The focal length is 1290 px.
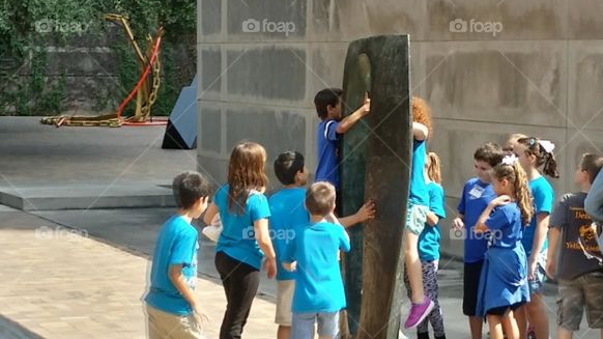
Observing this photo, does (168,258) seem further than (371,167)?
No

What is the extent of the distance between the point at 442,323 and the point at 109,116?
90.0ft

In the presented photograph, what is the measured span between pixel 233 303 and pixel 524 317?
1.92 metres

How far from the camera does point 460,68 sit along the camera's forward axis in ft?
42.3

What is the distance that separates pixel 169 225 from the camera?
22.1 ft

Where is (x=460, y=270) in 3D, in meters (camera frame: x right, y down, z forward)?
(1.51, 0.96, 12.35)

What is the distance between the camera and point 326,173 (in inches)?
341

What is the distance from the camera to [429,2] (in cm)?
1332

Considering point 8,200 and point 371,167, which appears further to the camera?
point 8,200

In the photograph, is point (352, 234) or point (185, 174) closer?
point (185, 174)

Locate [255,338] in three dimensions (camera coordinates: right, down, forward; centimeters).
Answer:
(-34, 124, 946)

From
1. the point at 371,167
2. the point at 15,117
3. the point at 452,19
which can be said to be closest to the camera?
the point at 371,167

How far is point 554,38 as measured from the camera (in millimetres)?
11692

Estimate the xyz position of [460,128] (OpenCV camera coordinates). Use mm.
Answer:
(1577, -410, 12927)

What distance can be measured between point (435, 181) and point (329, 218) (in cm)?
176

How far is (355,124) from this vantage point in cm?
831

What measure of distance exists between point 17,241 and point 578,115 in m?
6.44

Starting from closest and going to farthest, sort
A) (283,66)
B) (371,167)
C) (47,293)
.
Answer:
(371,167) < (47,293) < (283,66)

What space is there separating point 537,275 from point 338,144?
1.54m

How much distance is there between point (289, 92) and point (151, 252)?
10.7 ft

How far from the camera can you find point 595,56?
11.2 meters

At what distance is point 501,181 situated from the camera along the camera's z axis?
8105 mm

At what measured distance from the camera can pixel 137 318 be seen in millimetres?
9937
